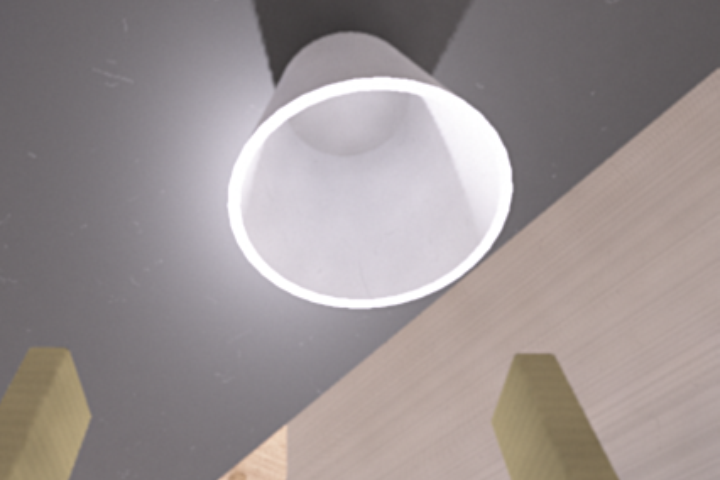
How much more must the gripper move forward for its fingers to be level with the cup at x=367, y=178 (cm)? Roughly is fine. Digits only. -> 13
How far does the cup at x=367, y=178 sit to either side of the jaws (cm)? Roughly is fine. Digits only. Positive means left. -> -3
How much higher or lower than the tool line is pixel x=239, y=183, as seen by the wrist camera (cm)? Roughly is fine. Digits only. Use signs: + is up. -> 1
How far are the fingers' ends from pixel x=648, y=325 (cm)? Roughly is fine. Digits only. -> 37
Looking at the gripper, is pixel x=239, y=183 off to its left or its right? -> left
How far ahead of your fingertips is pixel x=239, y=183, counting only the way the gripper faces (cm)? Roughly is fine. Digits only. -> 6
